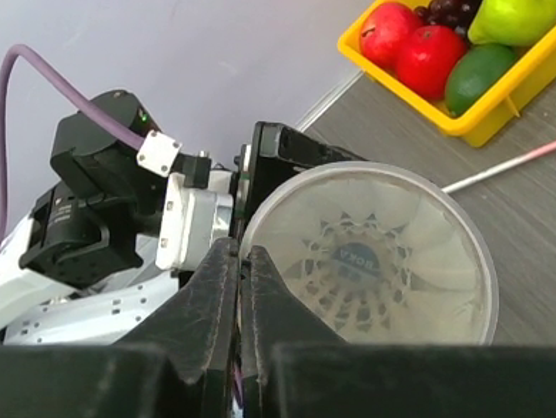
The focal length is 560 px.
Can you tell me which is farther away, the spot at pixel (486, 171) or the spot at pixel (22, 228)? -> The spot at pixel (486, 171).
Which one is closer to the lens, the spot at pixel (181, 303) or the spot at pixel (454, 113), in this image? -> The spot at pixel (181, 303).
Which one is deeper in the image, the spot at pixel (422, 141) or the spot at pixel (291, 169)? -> The spot at pixel (422, 141).
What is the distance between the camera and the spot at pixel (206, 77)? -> About 75.1 cm.
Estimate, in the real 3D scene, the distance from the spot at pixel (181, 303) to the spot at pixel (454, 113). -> About 52.7 cm.
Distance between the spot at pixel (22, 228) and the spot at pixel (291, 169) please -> About 23.5 cm.
